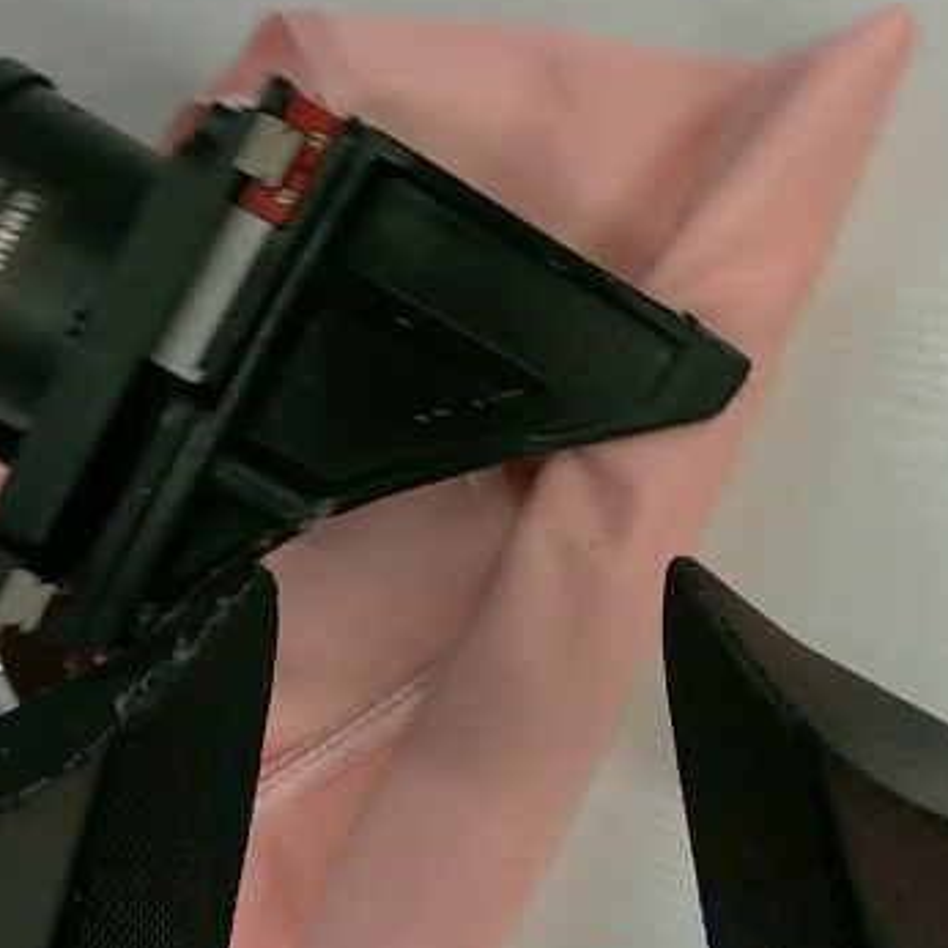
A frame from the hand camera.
Distance from the fingertips to the pink cloth at (472, 617): 85 millimeters.
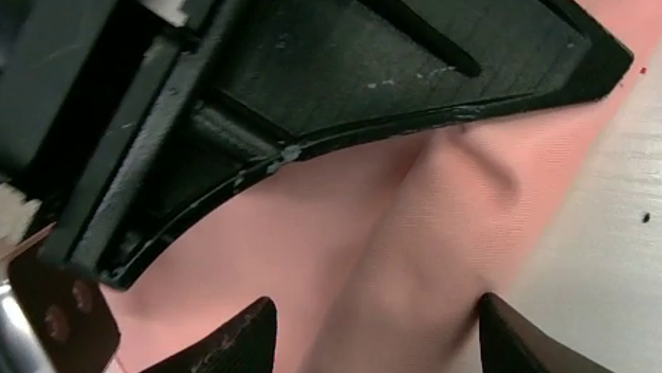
Distance from the fingertips to the pink cloth at (376, 245): 23 millimeters.
